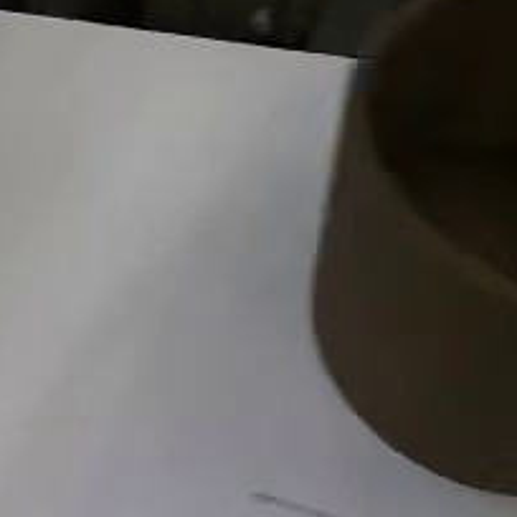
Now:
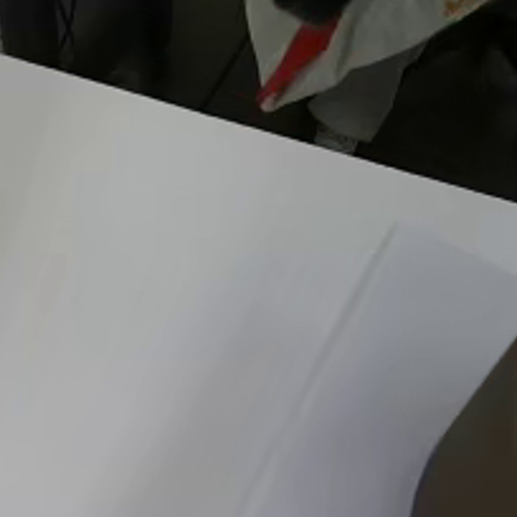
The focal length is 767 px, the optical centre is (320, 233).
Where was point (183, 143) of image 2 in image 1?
[101, 49]
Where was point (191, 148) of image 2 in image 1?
[108, 52]
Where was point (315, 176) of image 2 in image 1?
[230, 63]
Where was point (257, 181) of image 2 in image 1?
[174, 73]
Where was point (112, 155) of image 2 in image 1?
[34, 67]
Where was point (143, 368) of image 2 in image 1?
[73, 234]
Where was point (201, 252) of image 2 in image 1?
[123, 136]
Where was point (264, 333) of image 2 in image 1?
[187, 195]
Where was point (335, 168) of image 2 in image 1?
[249, 54]
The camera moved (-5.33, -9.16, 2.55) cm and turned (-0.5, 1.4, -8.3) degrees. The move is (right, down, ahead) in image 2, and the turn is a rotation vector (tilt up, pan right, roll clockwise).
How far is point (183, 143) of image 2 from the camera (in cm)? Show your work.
In image 1: (101, 49)
Lens distortion: small
Corrected for the turn = (101, 49) rotated by (0.5, -1.4, 8.3) degrees = (110, 9)
Shift in y = 9 - 143 = -134 px
Pixels from centre = 9 - 233 = -224 px
Depth = (focal length * move down - pixels from centre * move ahead) / shift = (767 * (-9.16) - (-224) * 2.55) / (-134) = (-7025.72 - (-571.2)) / (-134) = -6454.52 / (-134) = 48.2 cm
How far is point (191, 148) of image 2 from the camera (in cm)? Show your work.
In image 1: (108, 52)
Lens distortion: small
Corrected for the turn = (108, 52) rotated by (0.5, -1.4, 8.3) degrees = (116, 13)
Shift in y = 13 - 148 = -135 px
Pixels from centre = 13 - 233 = -220 px
Depth = (focal length * move down - pixels from centre * move ahead) / shift = (767 * (-9.16) - (-220) * 2.55) / (-135) = (-7025.72 - (-561)) / (-135) = -6464.72 / (-135) = 47.9 cm
